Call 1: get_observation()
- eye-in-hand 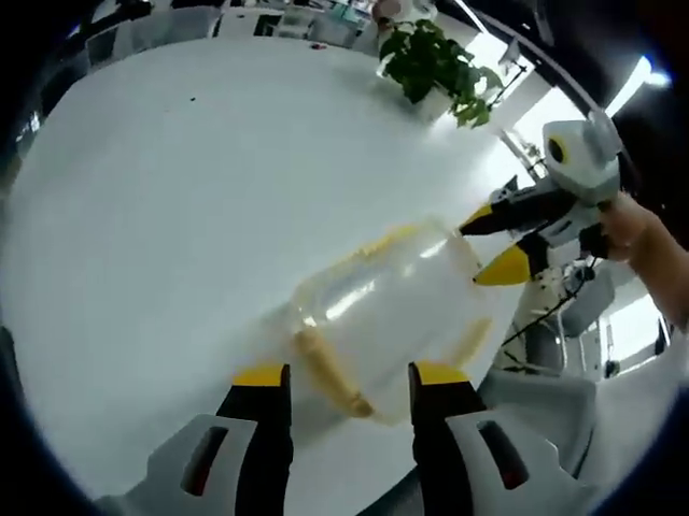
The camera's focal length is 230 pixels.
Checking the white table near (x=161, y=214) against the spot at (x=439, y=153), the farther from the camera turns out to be the spot at (x=439, y=153).
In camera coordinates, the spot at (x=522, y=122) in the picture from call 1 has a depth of 123.6 inches.
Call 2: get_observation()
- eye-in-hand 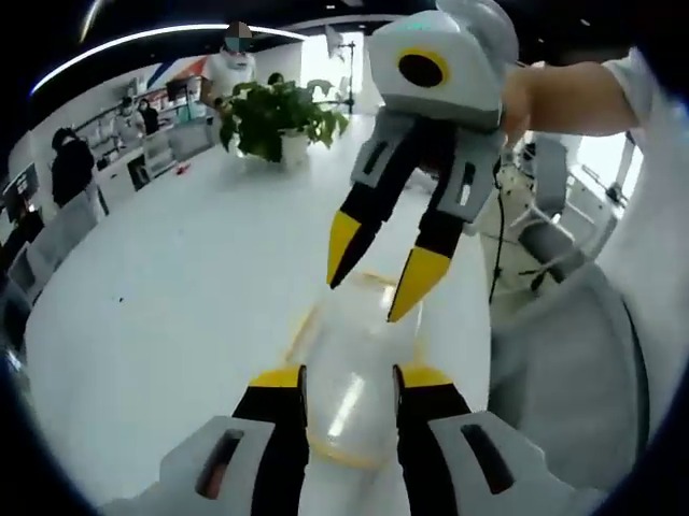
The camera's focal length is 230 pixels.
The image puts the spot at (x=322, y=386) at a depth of 8.5 inches.
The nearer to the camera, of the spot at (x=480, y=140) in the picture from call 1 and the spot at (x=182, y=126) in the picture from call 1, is the spot at (x=182, y=126) in the picture from call 1.
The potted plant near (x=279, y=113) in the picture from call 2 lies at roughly 18.9 inches from the camera.
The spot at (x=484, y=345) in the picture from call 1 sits 10.6 inches from the camera.
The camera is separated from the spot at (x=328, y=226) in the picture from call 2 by 16.7 inches.
